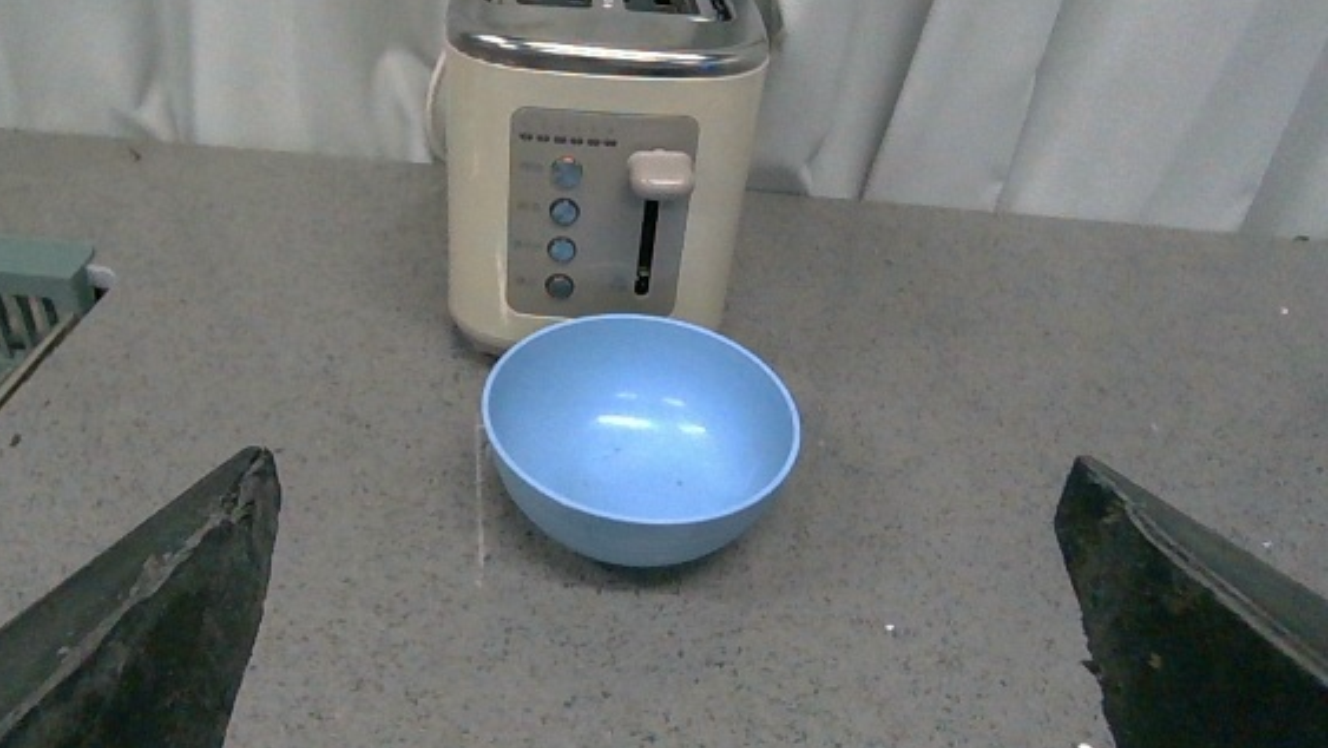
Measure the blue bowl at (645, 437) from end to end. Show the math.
True size ≈ 13.1 cm
Endpoints: (489, 440), (798, 440)
Size in the image = 798 − 489 = 309 px
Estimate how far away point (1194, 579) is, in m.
0.078
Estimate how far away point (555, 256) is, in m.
0.458
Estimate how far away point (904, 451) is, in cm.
47.8
